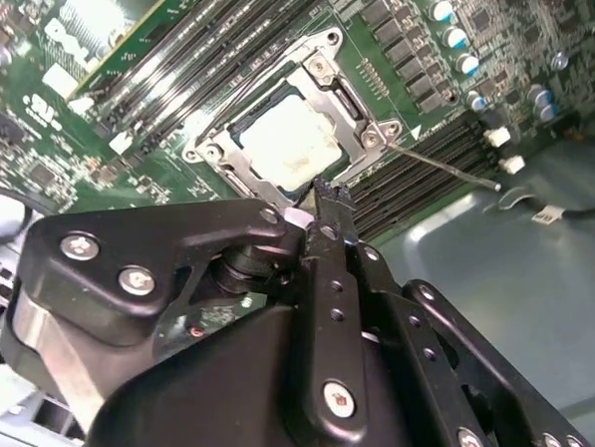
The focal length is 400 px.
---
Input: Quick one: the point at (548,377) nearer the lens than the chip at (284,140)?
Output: Yes
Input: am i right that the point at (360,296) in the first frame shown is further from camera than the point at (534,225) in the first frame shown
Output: No
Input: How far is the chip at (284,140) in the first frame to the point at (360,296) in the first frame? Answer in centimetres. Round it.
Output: Approximately 12 cm
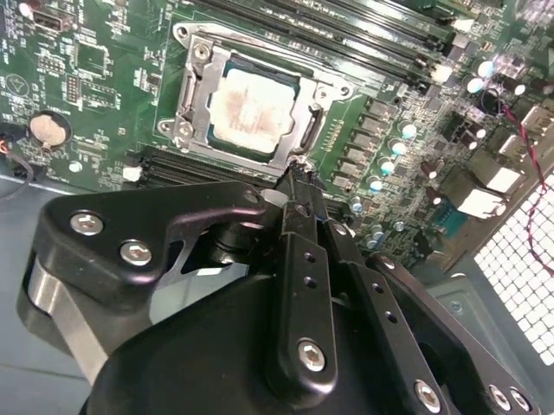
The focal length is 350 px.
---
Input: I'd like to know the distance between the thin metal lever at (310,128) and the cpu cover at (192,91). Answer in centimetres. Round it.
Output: Approximately 7 cm
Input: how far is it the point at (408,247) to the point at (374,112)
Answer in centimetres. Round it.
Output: Approximately 12 cm
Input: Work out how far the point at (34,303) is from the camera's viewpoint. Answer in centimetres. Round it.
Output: Approximately 7 cm
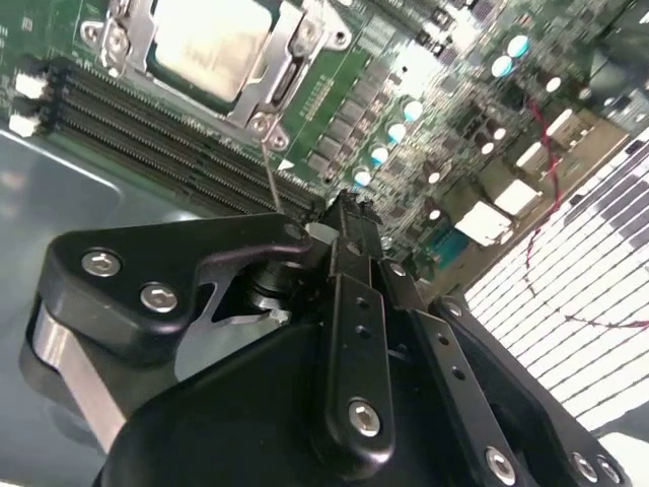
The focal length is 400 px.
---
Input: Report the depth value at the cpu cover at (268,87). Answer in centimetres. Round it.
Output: Approximately 18 cm
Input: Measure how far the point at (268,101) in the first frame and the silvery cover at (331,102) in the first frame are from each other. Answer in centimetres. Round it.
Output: Approximately 3 cm
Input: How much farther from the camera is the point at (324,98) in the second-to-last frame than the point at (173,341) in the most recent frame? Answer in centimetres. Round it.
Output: 13 cm
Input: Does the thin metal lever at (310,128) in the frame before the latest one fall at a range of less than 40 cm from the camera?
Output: Yes
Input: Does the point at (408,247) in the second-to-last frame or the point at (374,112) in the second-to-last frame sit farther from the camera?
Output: The point at (408,247) in the second-to-last frame
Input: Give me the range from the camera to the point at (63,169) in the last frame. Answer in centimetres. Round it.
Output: Approximately 20 cm
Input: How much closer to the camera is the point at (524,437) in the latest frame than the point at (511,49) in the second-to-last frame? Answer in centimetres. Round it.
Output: 10 cm
